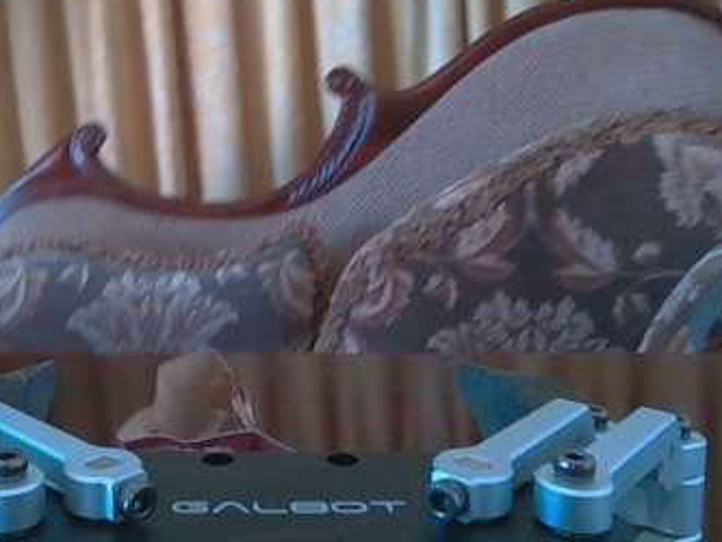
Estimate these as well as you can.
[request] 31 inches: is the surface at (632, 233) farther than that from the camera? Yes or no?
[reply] Yes.
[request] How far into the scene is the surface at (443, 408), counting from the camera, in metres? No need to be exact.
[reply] 0.50 metres.
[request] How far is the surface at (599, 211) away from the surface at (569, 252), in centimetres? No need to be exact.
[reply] 8 centimetres.
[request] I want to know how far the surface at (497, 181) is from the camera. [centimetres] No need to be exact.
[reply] 149 centimetres.
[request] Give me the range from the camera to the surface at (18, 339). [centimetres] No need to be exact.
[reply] 153 centimetres.
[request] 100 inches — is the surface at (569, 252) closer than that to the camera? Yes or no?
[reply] Yes.
